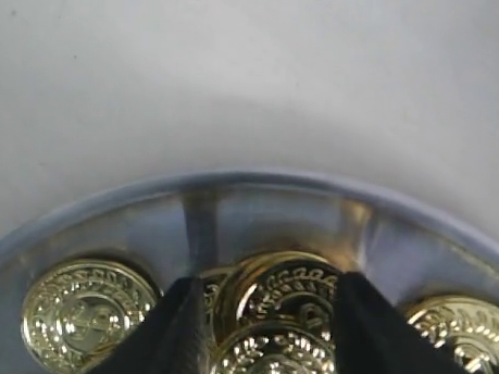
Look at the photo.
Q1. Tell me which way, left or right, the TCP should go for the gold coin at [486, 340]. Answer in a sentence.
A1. The gold coin at [486, 340] is positioned to the gripper's right.

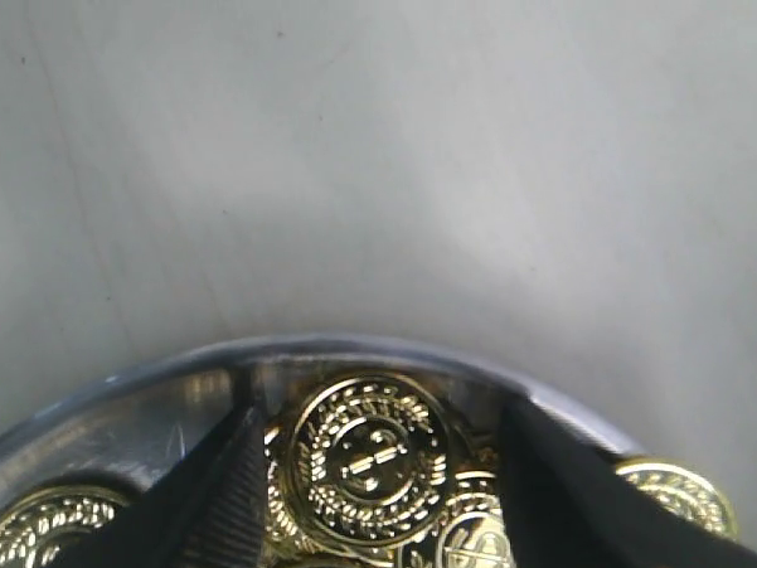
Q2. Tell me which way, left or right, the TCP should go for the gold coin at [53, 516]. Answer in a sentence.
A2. The gold coin at [53, 516] is positioned to the gripper's left.

